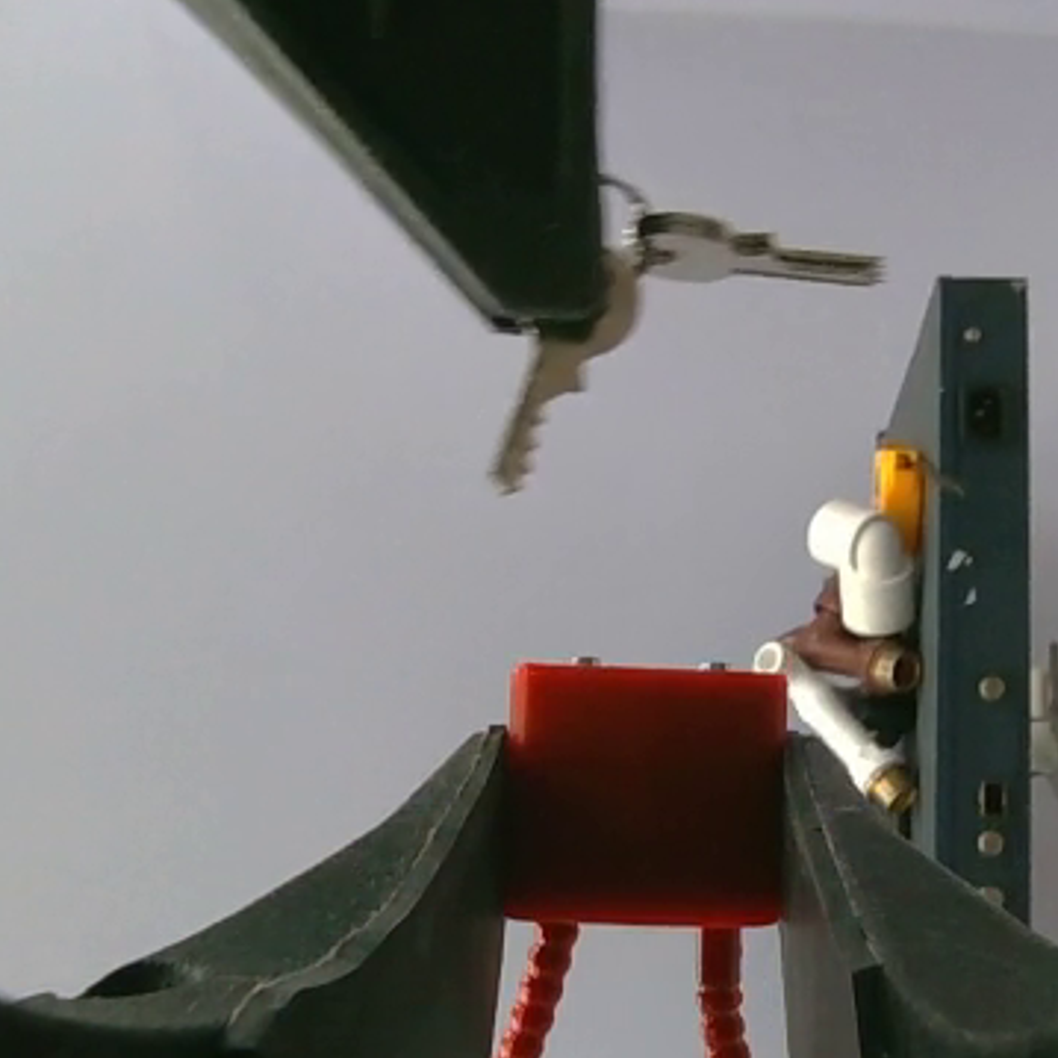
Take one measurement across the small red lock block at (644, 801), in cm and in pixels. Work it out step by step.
Real size: about 3.0 cm
Edge pixels: (641, 924), (649, 671)
Size in pixels = sqrt((649 - 641)^2 + (924 - 671)^2) = 253 px
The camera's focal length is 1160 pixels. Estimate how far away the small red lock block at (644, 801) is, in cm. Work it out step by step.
Depth = focal length * real size / size in pixels = 1160 * 3.0 / 253 = 13.8 cm
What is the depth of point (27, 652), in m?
0.781
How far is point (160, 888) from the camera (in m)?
0.749
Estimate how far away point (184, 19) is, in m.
0.915
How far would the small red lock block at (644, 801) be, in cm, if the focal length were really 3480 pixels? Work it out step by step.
Depth = focal length * real size / size in pixels = 3480 * 3.0 / 253 = 41.3 cm
